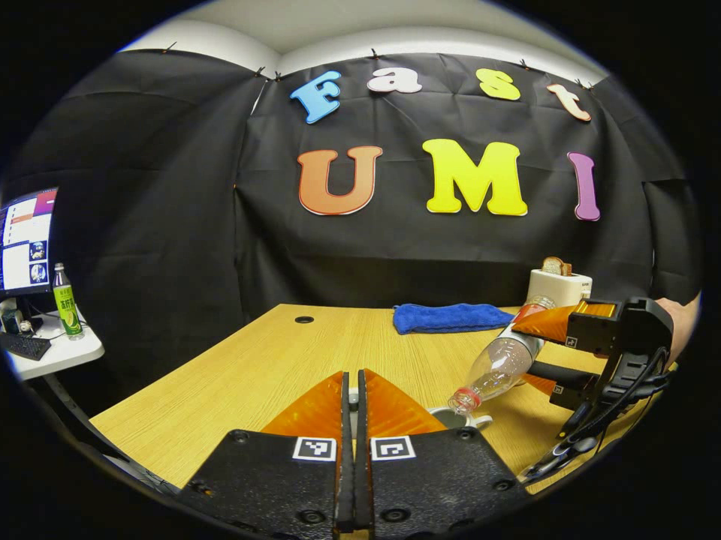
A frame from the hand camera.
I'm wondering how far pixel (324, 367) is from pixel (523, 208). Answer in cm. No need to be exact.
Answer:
Straight line: 75 cm.
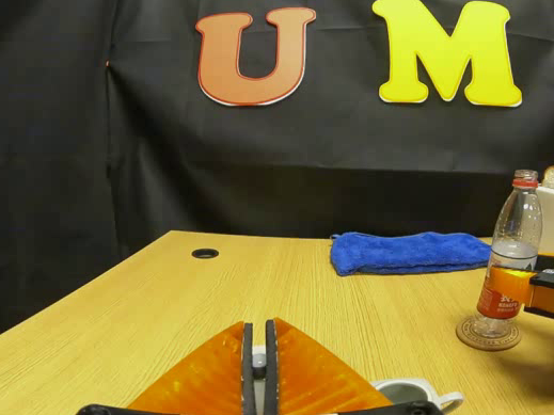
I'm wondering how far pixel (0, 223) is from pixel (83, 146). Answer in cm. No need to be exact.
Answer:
Straight line: 31 cm.
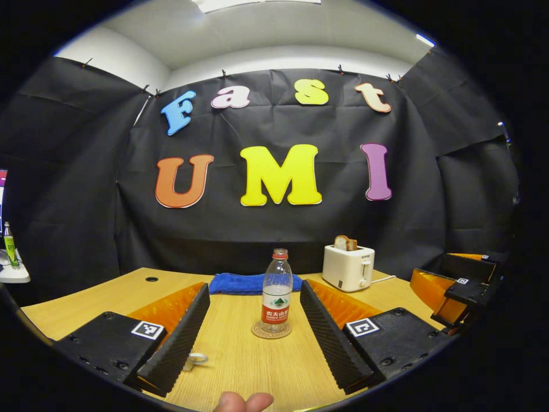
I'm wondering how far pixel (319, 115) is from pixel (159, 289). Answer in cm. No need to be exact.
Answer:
Straight line: 107 cm.
